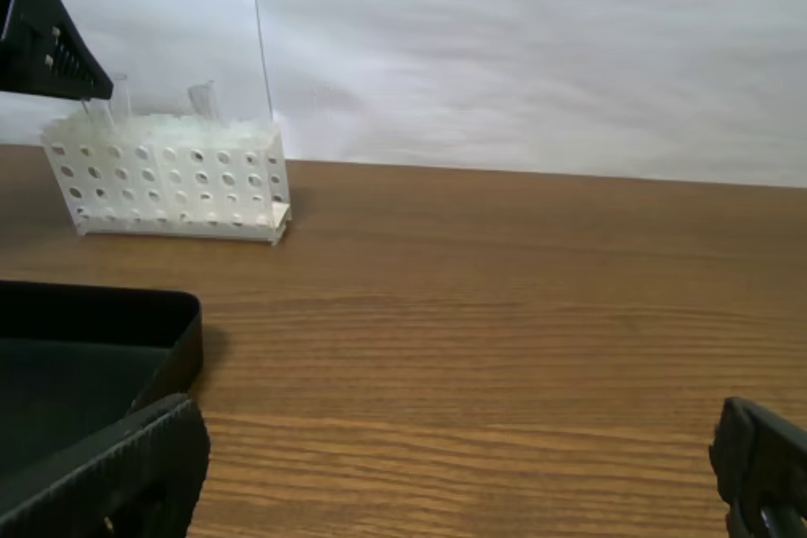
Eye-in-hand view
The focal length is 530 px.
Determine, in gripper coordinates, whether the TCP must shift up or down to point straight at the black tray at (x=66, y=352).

Down

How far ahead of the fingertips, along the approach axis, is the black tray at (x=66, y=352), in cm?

19.3 centimetres

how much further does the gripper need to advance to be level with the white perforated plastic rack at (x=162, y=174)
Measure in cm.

34.1 centimetres

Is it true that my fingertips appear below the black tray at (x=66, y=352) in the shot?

Yes

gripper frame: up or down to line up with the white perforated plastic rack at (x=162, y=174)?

Down

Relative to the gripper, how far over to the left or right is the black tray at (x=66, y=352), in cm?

Left 25.7 centimetres

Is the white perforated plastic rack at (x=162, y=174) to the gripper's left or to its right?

Left

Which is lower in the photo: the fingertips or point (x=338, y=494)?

Point (x=338, y=494)

